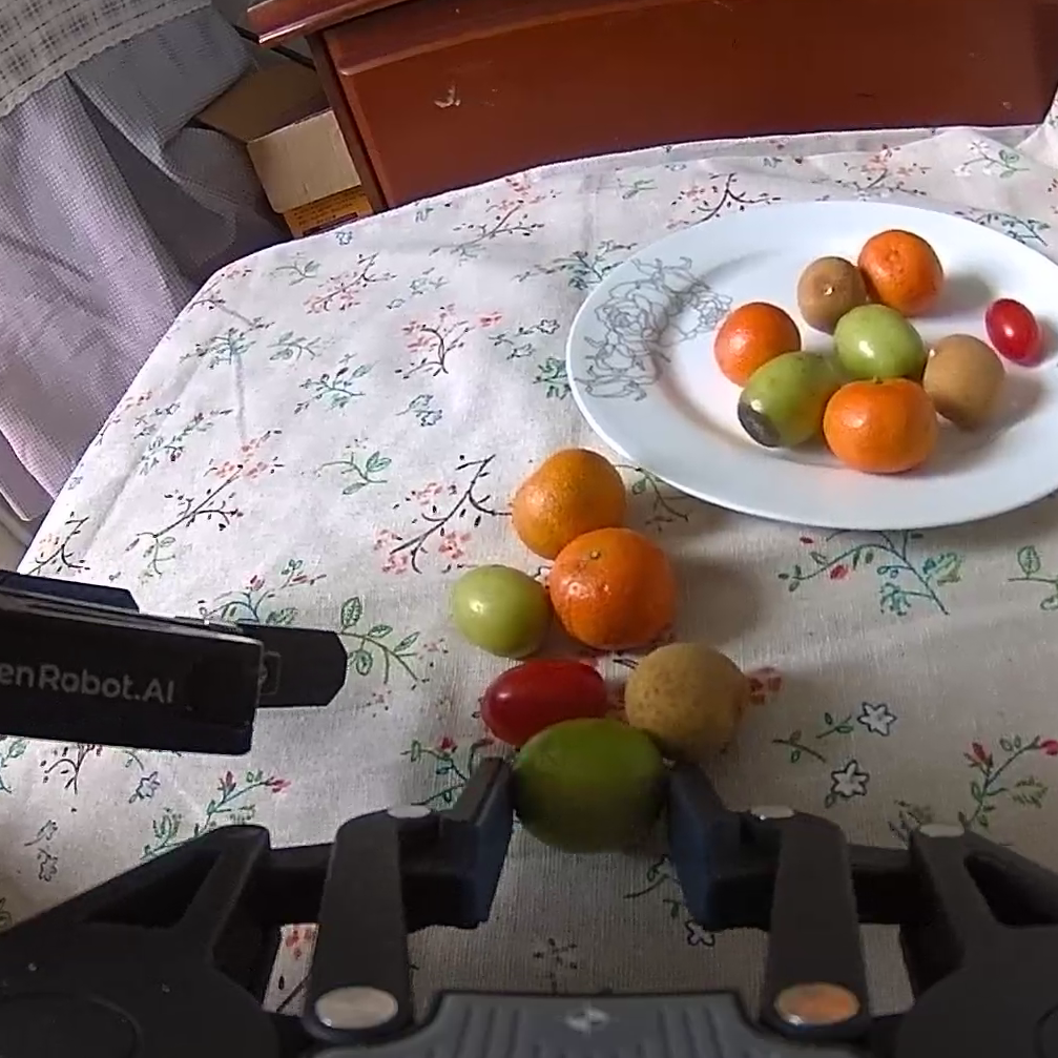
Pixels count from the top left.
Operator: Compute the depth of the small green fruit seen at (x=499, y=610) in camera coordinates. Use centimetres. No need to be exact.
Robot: Roughly 20 centimetres.
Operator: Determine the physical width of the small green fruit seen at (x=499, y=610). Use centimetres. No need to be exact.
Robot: I'd put it at 3 centimetres.
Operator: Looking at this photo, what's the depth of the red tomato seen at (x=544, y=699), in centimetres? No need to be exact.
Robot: It's roughly 19 centimetres from the lens.
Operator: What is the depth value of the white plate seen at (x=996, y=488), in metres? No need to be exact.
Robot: Maybe 0.20 metres.
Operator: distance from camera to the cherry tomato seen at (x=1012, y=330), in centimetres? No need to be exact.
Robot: That's 23 centimetres.
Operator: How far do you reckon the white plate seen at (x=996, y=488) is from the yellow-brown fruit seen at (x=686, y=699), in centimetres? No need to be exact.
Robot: Somewhere around 11 centimetres.
